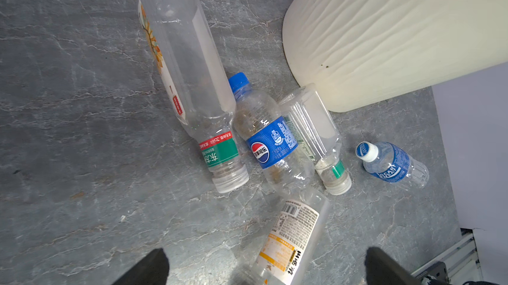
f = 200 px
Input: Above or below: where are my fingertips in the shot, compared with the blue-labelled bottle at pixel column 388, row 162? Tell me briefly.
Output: The fingertips appear below the blue-labelled bottle at pixel column 388, row 162 in the shot.
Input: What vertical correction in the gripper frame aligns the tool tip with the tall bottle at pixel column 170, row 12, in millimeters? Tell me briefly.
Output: You'd move 111mm up.
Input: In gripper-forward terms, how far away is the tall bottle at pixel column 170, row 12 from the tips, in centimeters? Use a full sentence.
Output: The tall bottle at pixel column 170, row 12 lies ahead of the gripper tips, along the gripper axis, by 17.0cm.
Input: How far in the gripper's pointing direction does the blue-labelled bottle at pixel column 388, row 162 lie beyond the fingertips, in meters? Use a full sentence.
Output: The approach depth from the fingertips to the blue-labelled bottle at pixel column 388, row 162 is about 0.233m.
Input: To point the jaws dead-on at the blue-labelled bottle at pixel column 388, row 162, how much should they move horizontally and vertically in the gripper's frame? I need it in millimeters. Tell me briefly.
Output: Go 220mm right and 89mm down.
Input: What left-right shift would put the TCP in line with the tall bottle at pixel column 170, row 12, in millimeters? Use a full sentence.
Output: The side-to-side move that centers the gripper on the tall bottle at pixel column 170, row 12 is 87mm left.
